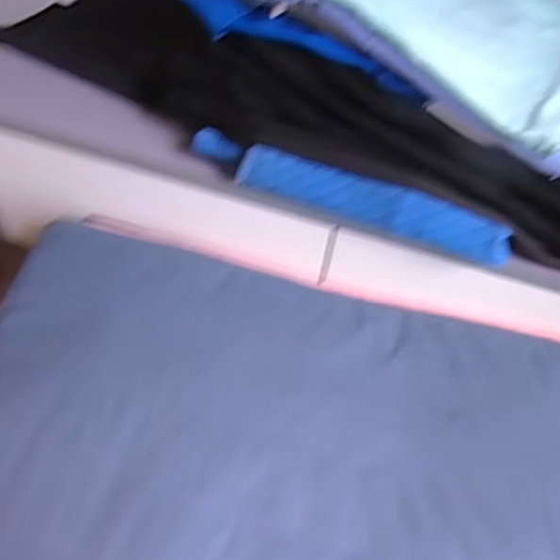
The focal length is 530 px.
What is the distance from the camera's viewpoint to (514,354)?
472 mm

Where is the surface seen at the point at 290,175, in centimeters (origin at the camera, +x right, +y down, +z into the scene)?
(1.0, -8.9, 44.5)

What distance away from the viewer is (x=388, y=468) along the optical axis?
42.1 centimetres

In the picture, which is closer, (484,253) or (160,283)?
(484,253)

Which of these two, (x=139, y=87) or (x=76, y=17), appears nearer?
(x=139, y=87)

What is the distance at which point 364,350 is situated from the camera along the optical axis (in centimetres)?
47.9

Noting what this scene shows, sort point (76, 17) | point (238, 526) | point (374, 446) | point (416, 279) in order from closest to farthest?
point (238, 526) → point (374, 446) → point (416, 279) → point (76, 17)

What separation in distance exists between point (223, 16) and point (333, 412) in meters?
0.344

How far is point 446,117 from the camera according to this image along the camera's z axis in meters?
0.402

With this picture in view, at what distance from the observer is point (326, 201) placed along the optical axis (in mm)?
450

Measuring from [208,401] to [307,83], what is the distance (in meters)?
0.275

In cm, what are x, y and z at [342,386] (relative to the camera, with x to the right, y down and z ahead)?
(5.5, 9.2, 45.9)

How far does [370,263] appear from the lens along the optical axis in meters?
0.501

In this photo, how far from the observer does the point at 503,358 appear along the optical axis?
47.0cm

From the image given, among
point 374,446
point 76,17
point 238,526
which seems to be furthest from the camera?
point 76,17

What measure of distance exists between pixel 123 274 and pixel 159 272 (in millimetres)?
31

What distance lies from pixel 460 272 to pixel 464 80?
0.535ft

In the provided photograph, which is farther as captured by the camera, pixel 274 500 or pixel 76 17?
pixel 76 17

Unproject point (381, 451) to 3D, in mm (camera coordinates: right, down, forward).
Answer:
(84, 139, 429)

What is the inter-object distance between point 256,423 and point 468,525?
0.586 ft

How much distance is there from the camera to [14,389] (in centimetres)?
44.6

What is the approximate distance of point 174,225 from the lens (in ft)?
1.796

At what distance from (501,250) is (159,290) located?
30.0cm
